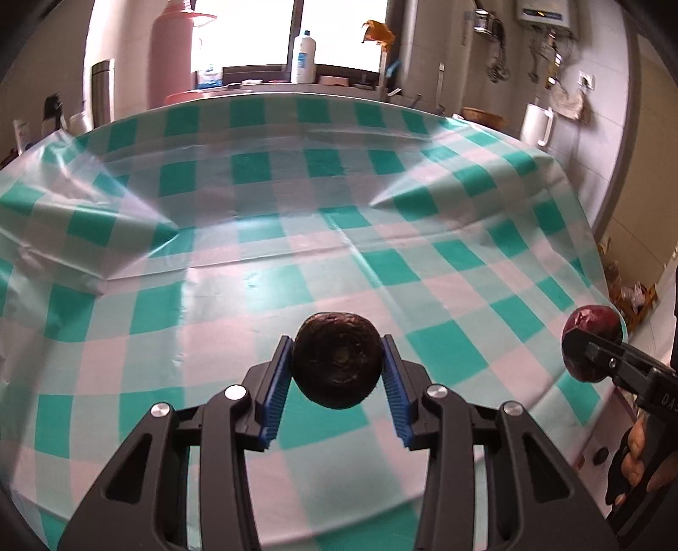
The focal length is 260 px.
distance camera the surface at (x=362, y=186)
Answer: around 15.4 inches
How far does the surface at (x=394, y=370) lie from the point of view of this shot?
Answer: around 3.7 inches
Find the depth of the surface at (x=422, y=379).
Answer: around 3.4 inches
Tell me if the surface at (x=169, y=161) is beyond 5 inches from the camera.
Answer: yep
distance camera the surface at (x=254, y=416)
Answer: around 2.8 inches
